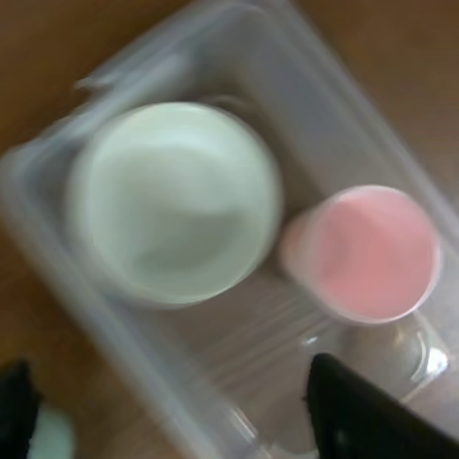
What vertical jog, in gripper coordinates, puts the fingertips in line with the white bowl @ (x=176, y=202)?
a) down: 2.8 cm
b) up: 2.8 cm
a
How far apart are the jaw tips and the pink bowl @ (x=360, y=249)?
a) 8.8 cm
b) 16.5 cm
b
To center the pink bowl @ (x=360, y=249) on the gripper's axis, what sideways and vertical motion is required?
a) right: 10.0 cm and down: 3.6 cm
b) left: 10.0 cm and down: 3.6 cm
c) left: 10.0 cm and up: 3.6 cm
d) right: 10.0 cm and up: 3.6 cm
a
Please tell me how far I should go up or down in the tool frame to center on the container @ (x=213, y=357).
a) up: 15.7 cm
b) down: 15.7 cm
b
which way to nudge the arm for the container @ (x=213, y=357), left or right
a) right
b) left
a
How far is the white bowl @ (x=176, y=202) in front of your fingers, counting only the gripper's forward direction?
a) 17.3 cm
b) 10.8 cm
a
